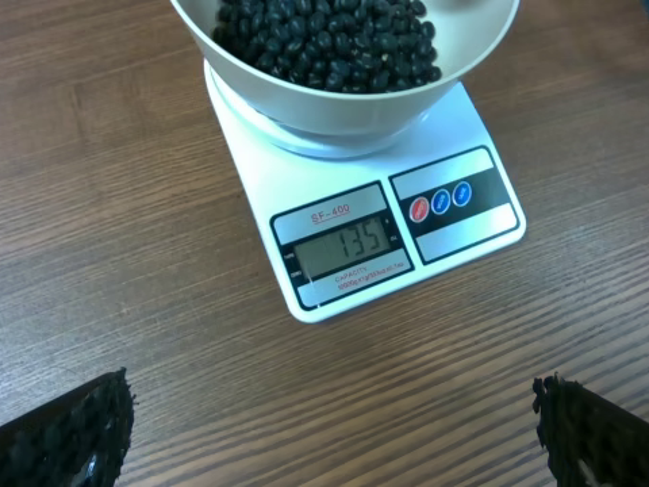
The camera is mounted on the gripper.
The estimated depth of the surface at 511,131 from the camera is 29.5 cm.
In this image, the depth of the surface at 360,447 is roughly 23.4 cm.
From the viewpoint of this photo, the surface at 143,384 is 23.6 cm away.
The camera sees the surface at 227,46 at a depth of 23.7 cm.
